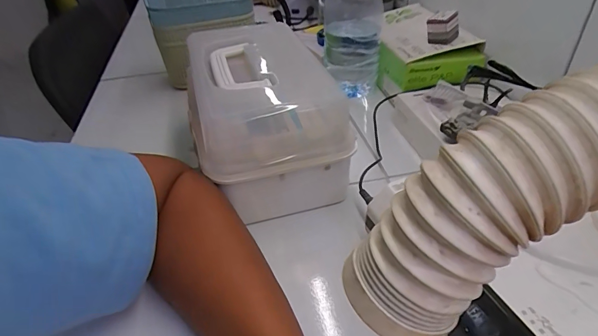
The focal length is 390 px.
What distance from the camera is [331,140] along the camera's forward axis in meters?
0.38

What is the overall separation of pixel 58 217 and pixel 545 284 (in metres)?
0.31

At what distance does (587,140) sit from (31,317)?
0.29m

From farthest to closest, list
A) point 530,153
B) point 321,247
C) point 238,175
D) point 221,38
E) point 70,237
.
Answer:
point 221,38
point 321,247
point 238,175
point 70,237
point 530,153

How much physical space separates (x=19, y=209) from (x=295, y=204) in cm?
25.1

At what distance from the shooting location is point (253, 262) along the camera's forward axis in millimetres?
299

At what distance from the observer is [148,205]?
11.98 inches

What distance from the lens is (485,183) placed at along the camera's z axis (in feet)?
0.51

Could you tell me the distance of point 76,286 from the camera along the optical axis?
24.0cm

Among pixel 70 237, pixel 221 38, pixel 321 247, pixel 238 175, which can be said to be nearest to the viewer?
pixel 70 237

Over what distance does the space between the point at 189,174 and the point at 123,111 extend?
530mm

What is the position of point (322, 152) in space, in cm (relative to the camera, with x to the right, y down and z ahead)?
(2.3, -1.5, 37.9)

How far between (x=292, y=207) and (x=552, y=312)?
0.792ft

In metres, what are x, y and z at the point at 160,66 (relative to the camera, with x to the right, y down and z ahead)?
(-0.256, -0.189, 0.720)

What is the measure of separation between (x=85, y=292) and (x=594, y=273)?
1.102ft

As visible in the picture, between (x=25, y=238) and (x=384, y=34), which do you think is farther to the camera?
(x=384, y=34)

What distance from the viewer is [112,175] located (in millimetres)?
282

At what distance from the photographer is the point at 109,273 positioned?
263 mm

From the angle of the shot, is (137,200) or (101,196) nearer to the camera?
(101,196)

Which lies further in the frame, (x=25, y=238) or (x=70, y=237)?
(x=70, y=237)

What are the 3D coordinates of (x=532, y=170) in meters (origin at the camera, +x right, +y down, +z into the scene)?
(0.092, 0.001, 0.154)

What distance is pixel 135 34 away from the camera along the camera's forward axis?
2.253 ft

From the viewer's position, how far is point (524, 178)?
153 millimetres
